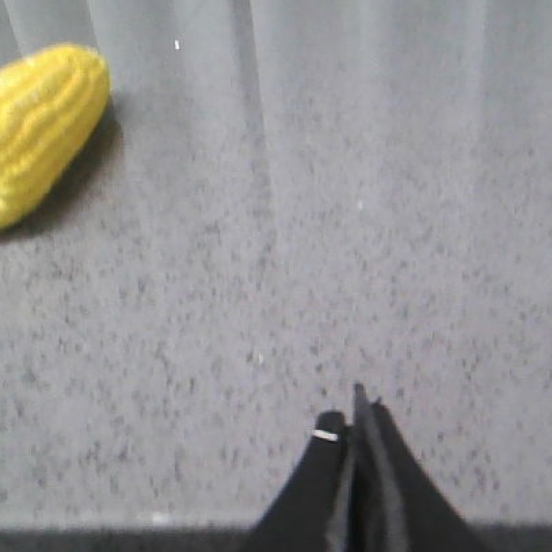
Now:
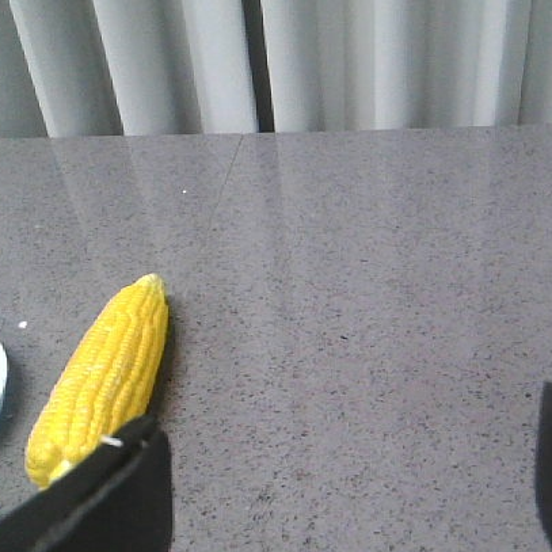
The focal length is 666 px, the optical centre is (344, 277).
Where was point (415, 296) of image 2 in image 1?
[400, 89]
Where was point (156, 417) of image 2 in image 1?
[88, 172]
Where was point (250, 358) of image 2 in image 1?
[205, 132]
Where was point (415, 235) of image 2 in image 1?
[401, 50]
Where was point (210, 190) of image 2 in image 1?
[174, 24]
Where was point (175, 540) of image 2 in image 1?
[98, 262]
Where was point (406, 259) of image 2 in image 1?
[390, 66]
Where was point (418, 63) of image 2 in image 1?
out of view
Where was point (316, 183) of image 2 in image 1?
[292, 19]
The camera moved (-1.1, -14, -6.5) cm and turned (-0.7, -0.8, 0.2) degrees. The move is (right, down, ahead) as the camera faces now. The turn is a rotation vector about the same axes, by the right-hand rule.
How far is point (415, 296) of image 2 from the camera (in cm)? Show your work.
Match in image 1: (400, 89)
Lens distortion: small
With the camera's turn undone = (400, 89) rotated by (0.7, 0.8, -0.2) degrees = (409, 80)
Parallax in y = 80 − 296 = -216 px
Pixels from centre = 80 − 277 = -197 px
Depth = (focal length × move down − pixels from centre × move ahead) ÷ parallax = (666 × (-14) − (-197) × (-6.5)) ÷ (-216) = (-9324 − 1280.5) ÷ (-216) = -10604.5 ÷ (-216) = 49.1 cm
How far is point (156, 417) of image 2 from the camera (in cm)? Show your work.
Match in image 1: (88, 172)
Lens distortion: small
With the camera's turn undone = (88, 172) rotated by (0.7, 0.8, -0.2) degrees = (98, 165)
Parallax in y = 165 − 417 = -252 px
Pixels from centre = 165 − 277 = -112 px
Depth = (focal length × move down − pixels from centre × move ahead) ÷ parallax = (666 × (-14) − (-112) × (-6.5)) ÷ (-252) = (-9324 − 728) ÷ (-252) = -10052 ÷ (-252) = 39.9 cm
